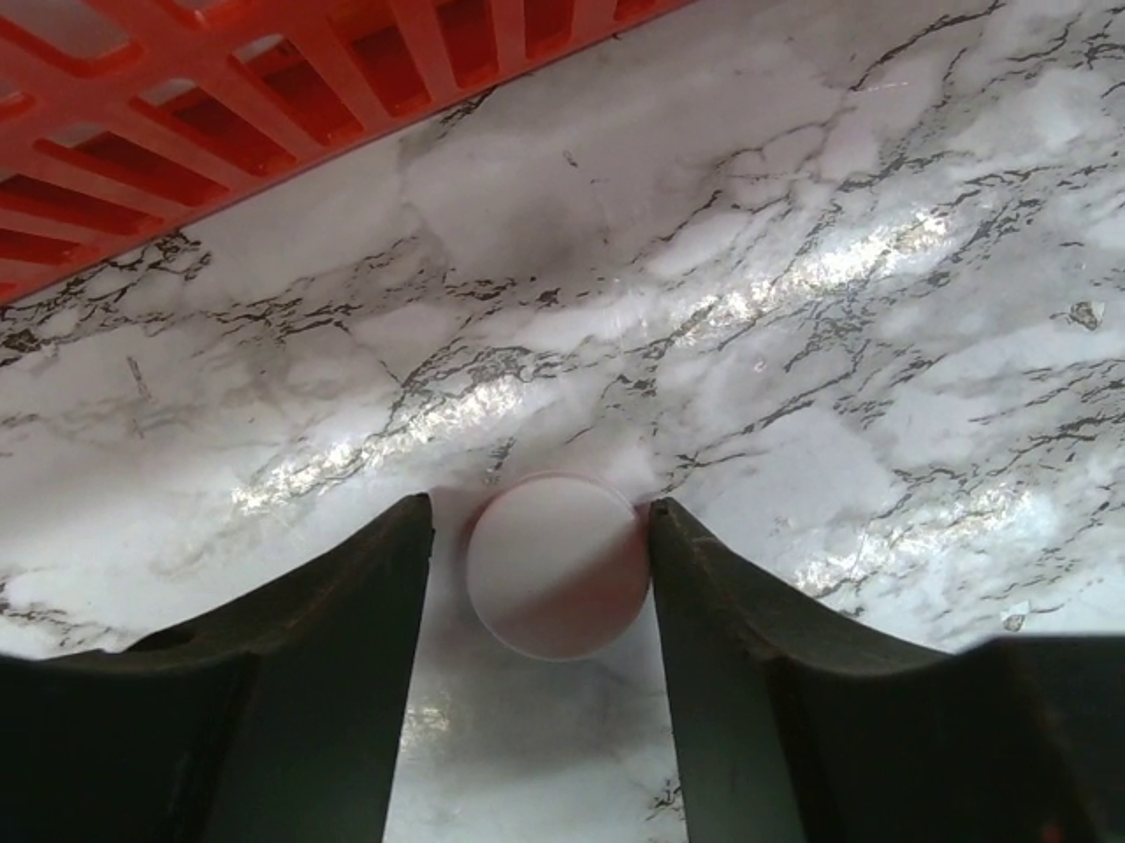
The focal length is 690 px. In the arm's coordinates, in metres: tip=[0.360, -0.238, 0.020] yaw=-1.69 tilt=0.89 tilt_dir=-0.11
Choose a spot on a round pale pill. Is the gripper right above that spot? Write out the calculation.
Round pale pill: at (556, 566)
Spot straight below the gripper: (537, 516)
Error right in the picture ≈ 0.004 m
Error up in the picture ≈ -0.011 m
Picture right, in the arm's axes = (cos(yaw), sin(yaw)) = (cos(-1.69), sin(-1.69)) = (-0.119, -0.993)
Picture up, in the arm's axes = (-sin(yaw), cos(yaw)) = (0.993, -0.119)
Move = error right * picture right + error up * picture up = 0.004 * (-0.119, -0.993) + (-0.011) * (0.993, -0.119) = (-0.011, -0.003) m
New position = tip + move = (0.360, -0.238) + (-0.011, -0.003) = (0.349, -0.241) m
Length of the move = sqrt((-0.011)^2 + (-0.003)^2) = 0.011 m
Lined up (within 0.02 m)? 0.011 < 0.02, so yes
